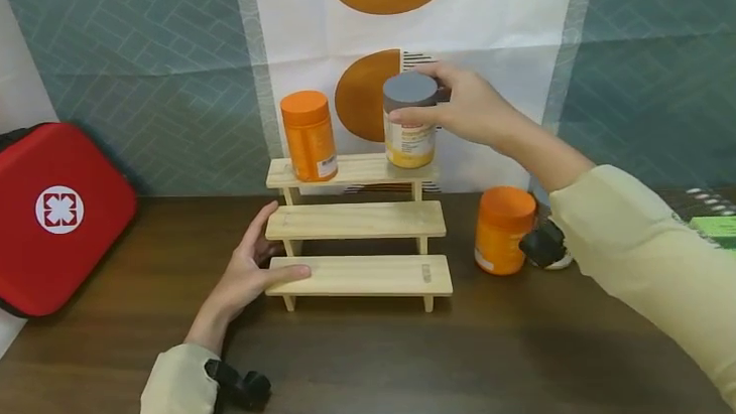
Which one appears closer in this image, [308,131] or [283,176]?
[308,131]

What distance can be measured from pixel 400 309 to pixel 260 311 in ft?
0.52

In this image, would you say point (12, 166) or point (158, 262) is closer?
point (12, 166)

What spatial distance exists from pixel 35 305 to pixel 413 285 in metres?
0.43

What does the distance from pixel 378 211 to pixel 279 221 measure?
0.378 ft

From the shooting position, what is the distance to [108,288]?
0.59m

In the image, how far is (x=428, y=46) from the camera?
54.7 cm

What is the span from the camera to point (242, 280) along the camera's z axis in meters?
0.52

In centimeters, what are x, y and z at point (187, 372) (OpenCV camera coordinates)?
(-16.5, 16.9, 43.8)

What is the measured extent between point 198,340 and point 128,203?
0.30 m

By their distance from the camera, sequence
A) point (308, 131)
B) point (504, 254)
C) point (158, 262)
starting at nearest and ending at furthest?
point (308, 131) < point (504, 254) < point (158, 262)

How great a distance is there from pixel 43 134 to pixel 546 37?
614 mm

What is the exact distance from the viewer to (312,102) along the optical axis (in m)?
0.49

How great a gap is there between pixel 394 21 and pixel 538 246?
11.76 inches

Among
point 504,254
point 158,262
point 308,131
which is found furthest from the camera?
point 158,262

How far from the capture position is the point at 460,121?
41.4 centimetres

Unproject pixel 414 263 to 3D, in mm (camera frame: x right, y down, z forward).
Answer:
(49, 68, 553)

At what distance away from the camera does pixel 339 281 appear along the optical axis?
1.770 ft

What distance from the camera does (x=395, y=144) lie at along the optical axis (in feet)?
1.65

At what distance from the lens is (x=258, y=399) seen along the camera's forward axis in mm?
464

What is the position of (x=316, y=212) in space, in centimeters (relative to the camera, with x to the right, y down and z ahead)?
(-6.1, 0.8, 56.9)

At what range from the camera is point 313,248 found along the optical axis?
621mm
